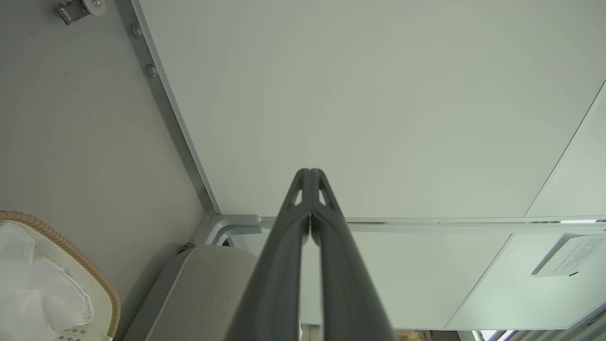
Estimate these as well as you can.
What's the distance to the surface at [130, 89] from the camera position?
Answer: It's roughly 0.537 metres from the lens.
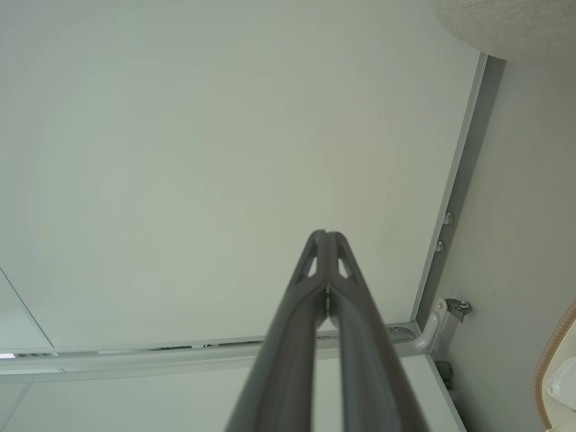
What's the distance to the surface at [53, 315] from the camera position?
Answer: It's roughly 0.879 metres from the lens.
